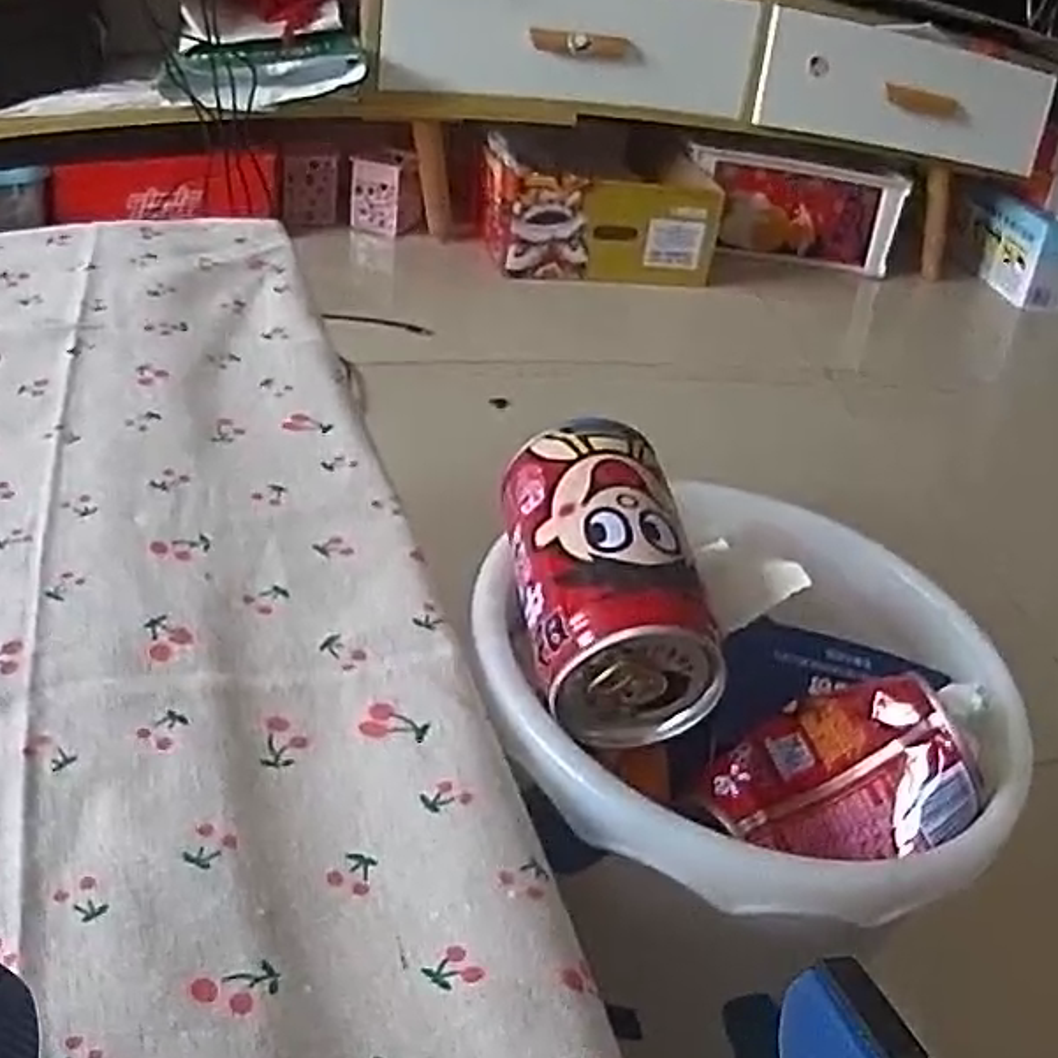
<question>Which direction would be a mistaken instruction for sliding from the crushed red can located at (859, 768) over to the red cartoon can located at (615, 609) in this image, left or right? Answer in JSON.</question>
<answer>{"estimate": "right"}</answer>
<question>Working up from the photo's lower edge, would the crushed red can located at (859, 768) be met sooner than the red cartoon can located at (615, 609)? Answer in JSON.</question>
<answer>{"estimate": "yes"}</answer>
<question>Counting items across the picture from one side, which side, right or left, should you count from for the crushed red can located at (859, 768) to be counted after the red cartoon can located at (615, 609)? Answer in JSON.</question>
<answer>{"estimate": "left"}</answer>
